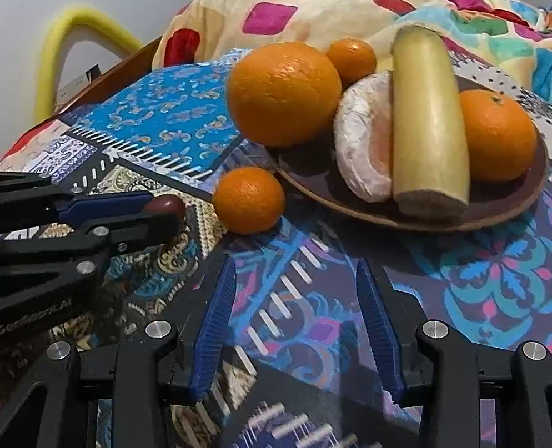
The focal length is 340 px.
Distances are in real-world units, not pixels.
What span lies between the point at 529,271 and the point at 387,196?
90 mm

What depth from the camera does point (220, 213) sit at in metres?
0.170

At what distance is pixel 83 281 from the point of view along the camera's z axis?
0.358 ft

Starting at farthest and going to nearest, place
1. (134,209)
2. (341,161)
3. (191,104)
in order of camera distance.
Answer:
1. (191,104)
2. (134,209)
3. (341,161)

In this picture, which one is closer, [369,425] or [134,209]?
[369,425]

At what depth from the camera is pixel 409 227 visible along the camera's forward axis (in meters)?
0.145

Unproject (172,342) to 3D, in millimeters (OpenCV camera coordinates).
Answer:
(-24, 28, 75)

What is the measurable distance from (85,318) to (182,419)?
0.075 meters

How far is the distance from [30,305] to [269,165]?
0.541 ft

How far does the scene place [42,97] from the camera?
945mm

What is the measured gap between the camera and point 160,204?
0.179 m

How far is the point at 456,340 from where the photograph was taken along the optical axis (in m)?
0.073

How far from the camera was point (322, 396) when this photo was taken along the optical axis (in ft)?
0.400

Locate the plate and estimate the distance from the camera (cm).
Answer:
(515,196), 15.4 cm

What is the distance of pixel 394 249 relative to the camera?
16.5 centimetres

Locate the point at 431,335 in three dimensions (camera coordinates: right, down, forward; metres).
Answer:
(0.038, 0.029, 0.076)

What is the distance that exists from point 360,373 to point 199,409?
0.065 meters

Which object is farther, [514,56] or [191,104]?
[514,56]
